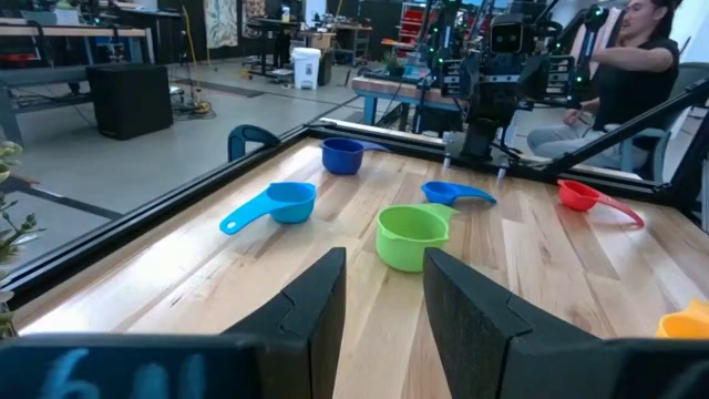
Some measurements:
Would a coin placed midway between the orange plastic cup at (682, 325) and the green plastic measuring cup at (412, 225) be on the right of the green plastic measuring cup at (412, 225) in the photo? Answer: yes
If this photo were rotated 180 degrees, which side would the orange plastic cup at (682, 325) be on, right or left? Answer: left
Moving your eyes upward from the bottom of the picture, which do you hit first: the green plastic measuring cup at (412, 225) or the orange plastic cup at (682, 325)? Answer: the orange plastic cup
